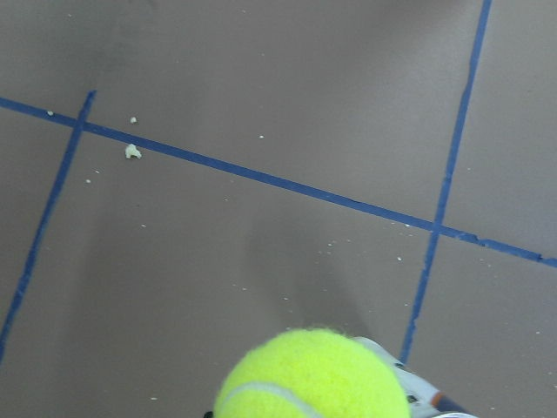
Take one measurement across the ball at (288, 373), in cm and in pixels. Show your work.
Real size ≈ 6.7 cm
Opposite edges: (230, 373), (393, 373)
Apparent size = 393 − 230 = 163 px
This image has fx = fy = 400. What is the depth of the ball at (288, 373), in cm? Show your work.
Distance from the camera = focal length × real size / apparent size = 400 × 6.7 / 163 = 16.4 cm
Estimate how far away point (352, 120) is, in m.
0.450
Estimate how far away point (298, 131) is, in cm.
44.4
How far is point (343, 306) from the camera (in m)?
0.433
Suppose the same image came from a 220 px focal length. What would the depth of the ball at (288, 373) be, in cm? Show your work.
Distance from the camera = focal length × real size / apparent size = 220 × 6.7 / 163 = 9.0 cm
